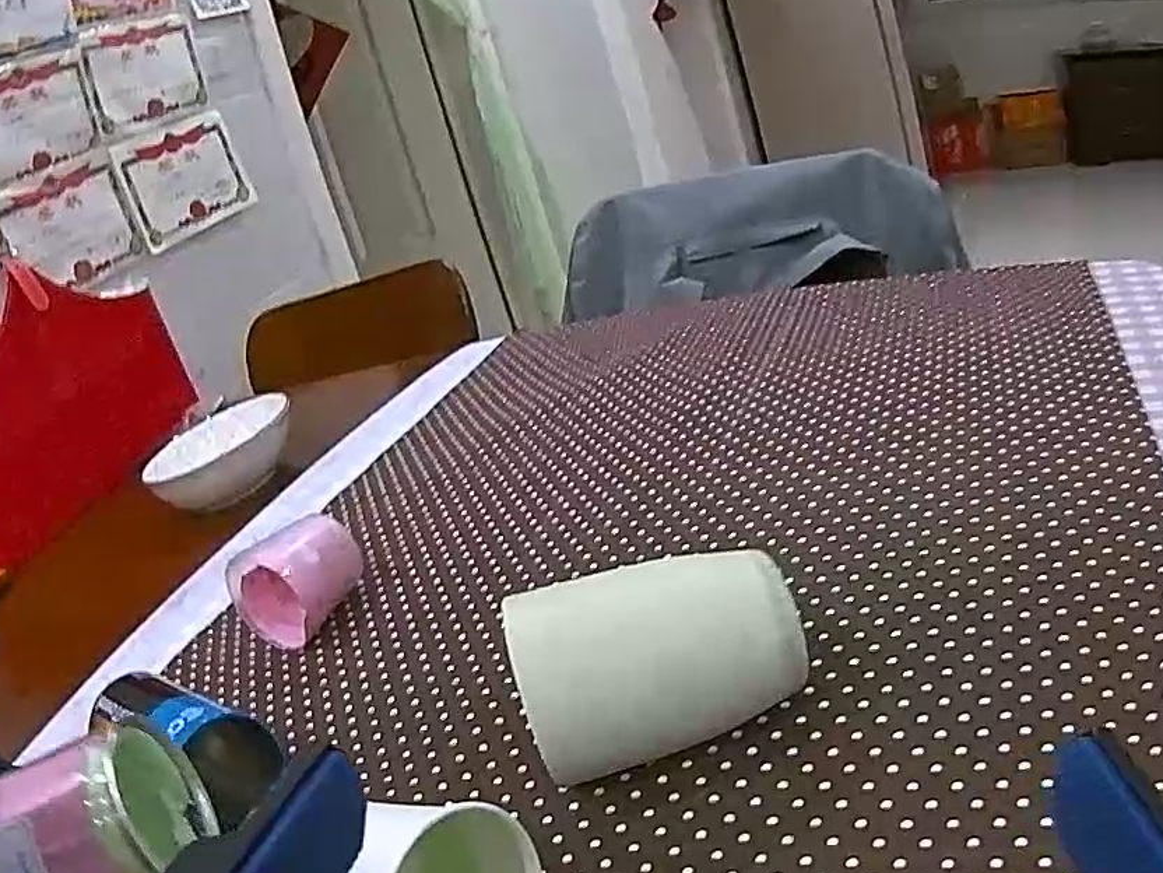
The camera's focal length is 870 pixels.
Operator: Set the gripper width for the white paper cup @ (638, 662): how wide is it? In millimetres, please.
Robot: approx. 70 mm
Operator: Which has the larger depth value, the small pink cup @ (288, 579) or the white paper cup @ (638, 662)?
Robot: the small pink cup
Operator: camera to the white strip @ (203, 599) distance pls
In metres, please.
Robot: approx. 0.562 m
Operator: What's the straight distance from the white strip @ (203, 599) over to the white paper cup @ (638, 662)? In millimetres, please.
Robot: approx. 436 mm
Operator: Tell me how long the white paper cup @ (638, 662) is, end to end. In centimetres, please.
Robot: approx. 10.6 cm
